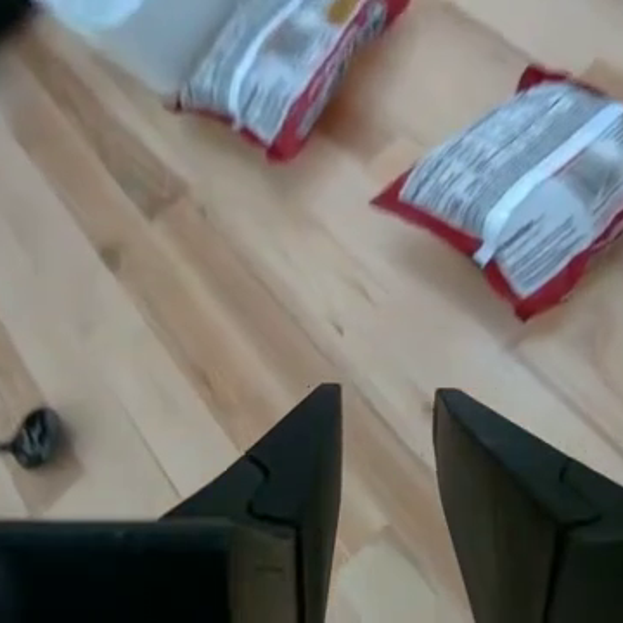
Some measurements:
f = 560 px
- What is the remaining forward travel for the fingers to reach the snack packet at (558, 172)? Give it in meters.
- 0.192 m.
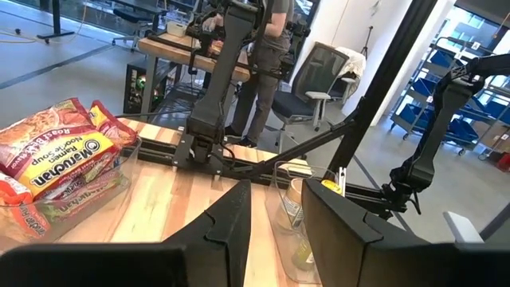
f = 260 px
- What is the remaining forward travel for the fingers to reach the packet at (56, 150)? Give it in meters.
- 0.251 m.
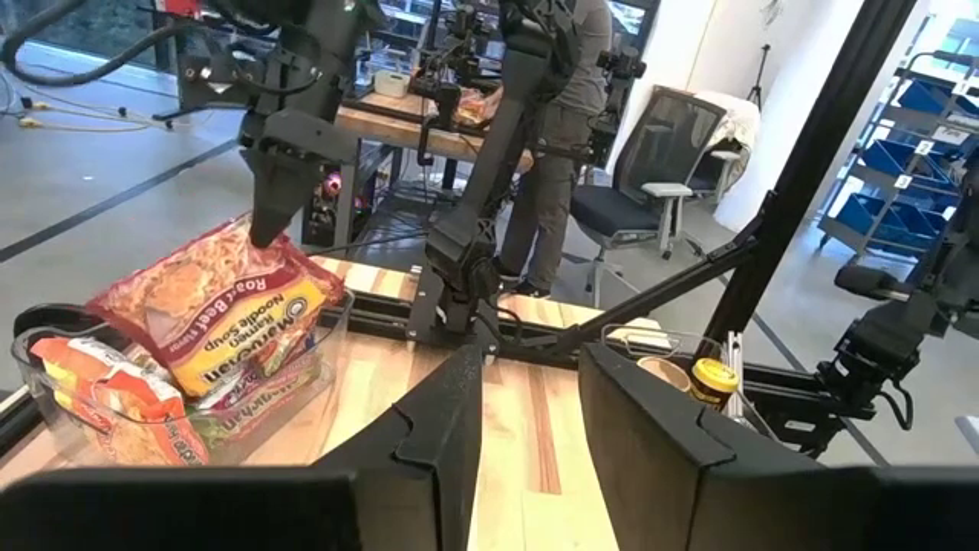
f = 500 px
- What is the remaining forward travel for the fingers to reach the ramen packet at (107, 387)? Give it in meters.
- 0.209 m.
